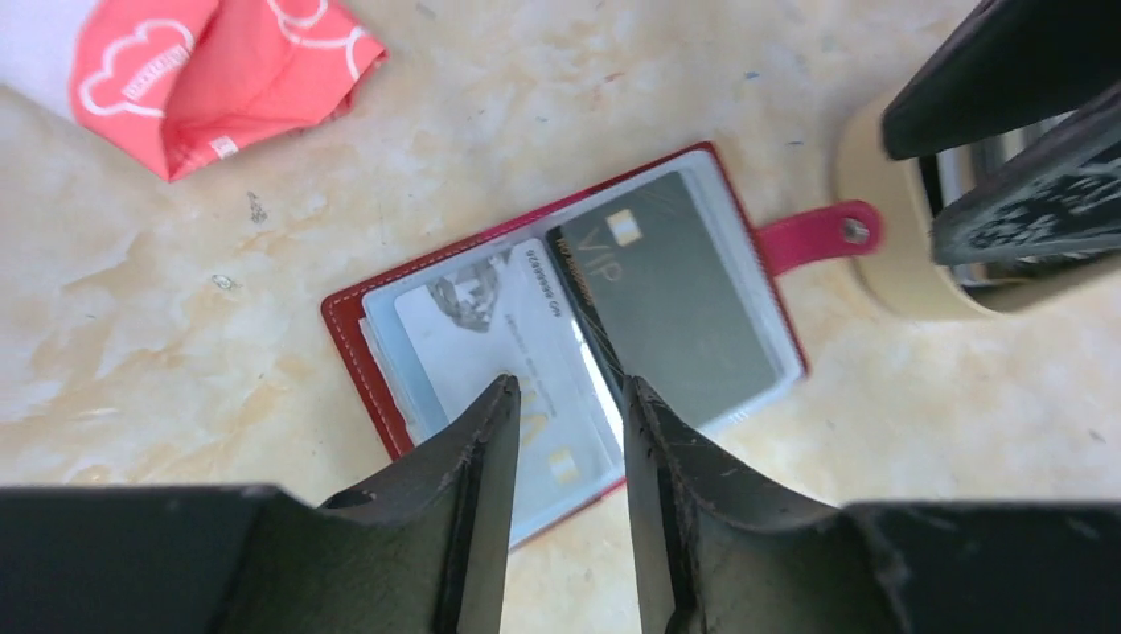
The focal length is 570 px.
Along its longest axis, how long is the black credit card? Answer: roughly 0.083 m
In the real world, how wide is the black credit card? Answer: roughly 0.055 m
